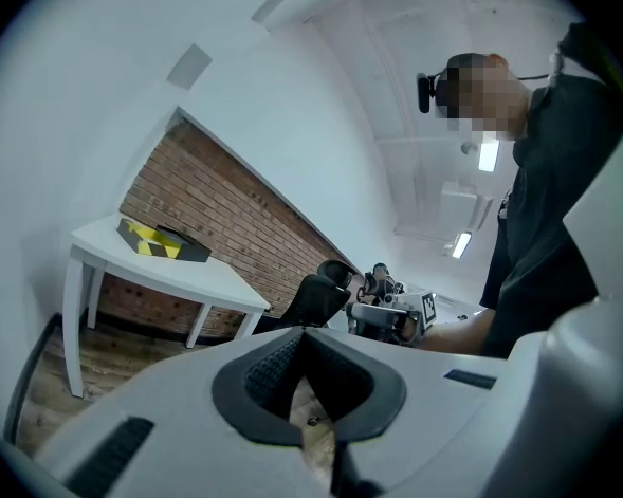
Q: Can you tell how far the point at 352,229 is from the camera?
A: roughly 221.1 centimeters
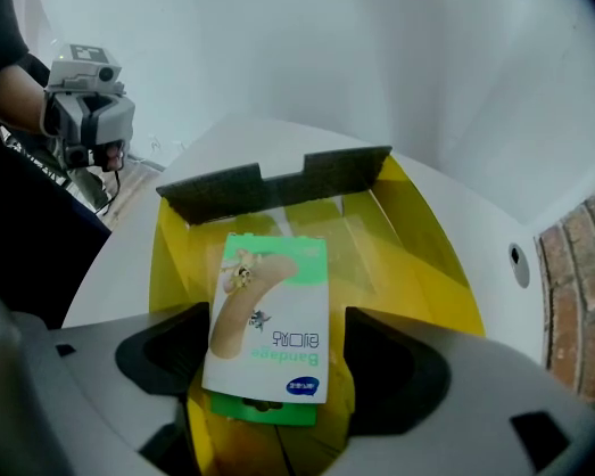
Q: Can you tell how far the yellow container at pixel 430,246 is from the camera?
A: roughly 13.6 centimeters
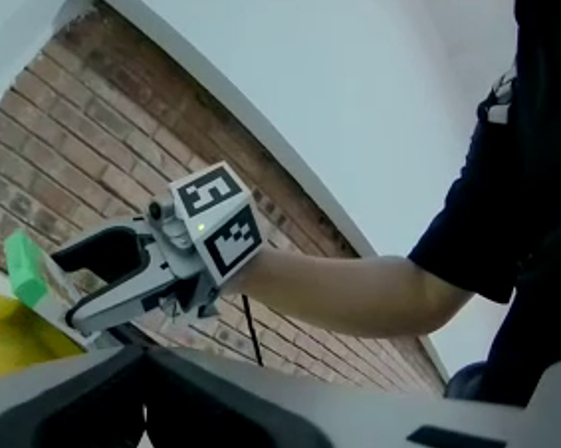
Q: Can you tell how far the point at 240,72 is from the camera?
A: roughly 73.3 centimeters
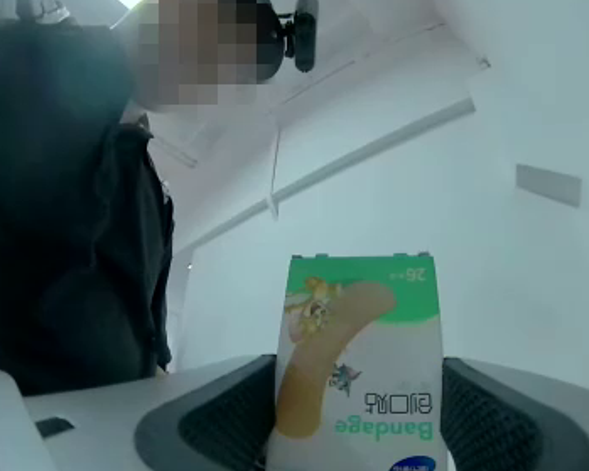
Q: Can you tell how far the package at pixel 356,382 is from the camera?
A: roughly 8.5 centimeters
